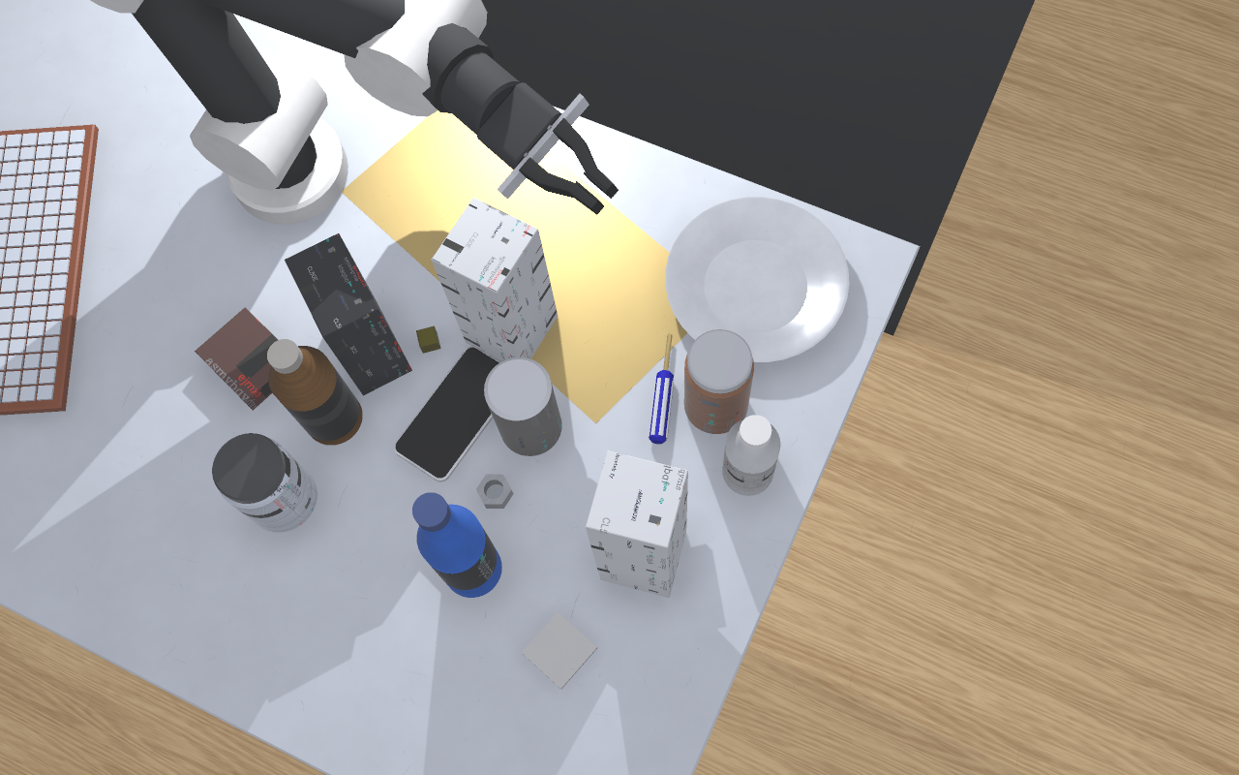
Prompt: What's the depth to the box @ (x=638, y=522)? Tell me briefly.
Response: Looks like 1.02 m.

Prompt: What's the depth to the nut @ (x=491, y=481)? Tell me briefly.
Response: Looks like 1.26 m.

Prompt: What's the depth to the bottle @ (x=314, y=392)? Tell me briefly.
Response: Looks like 1.17 m.

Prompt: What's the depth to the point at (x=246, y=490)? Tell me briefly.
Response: Looks like 1.15 m.

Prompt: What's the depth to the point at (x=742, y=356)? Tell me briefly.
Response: Looks like 1.16 m.

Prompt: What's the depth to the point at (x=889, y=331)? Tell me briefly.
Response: Looks like 2.21 m.

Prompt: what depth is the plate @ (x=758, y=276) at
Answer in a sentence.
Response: The camera is 1.33 m from the plate @ (x=758, y=276).

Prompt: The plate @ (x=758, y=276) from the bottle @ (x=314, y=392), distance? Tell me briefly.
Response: ~0.49 m

